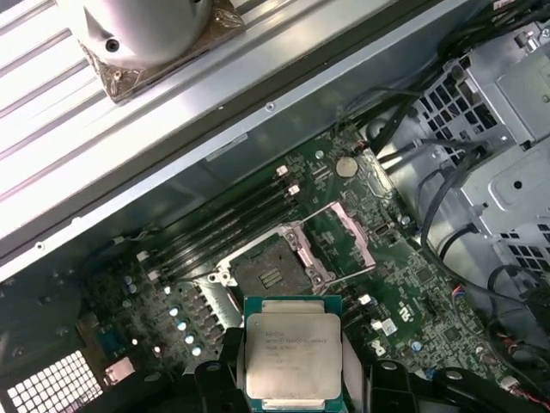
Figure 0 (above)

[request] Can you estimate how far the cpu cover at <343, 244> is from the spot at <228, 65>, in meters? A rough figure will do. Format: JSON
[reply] {"result_m": 0.22}
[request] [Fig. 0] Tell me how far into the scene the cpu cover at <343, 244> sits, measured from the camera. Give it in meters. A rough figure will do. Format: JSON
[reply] {"result_m": 0.32}
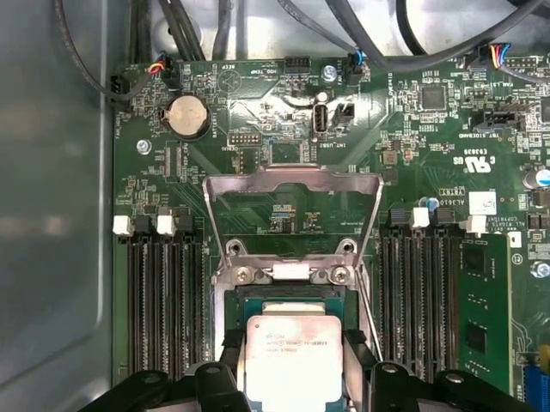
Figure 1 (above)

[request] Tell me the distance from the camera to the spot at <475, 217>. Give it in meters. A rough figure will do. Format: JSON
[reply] {"result_m": 0.14}
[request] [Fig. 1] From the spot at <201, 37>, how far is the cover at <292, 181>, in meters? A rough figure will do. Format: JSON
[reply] {"result_m": 0.10}
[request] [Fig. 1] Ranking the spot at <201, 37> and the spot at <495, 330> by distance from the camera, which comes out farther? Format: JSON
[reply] {"result": "spot at <201, 37>"}
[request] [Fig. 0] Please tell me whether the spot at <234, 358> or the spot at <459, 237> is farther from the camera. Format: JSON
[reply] {"result": "spot at <459, 237>"}
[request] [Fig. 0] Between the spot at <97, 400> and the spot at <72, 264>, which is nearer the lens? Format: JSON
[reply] {"result": "spot at <97, 400>"}
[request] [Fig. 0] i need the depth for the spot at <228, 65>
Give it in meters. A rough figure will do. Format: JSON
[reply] {"result_m": 0.36}
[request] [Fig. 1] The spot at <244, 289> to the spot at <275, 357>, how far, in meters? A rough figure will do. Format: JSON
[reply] {"result_m": 0.03}
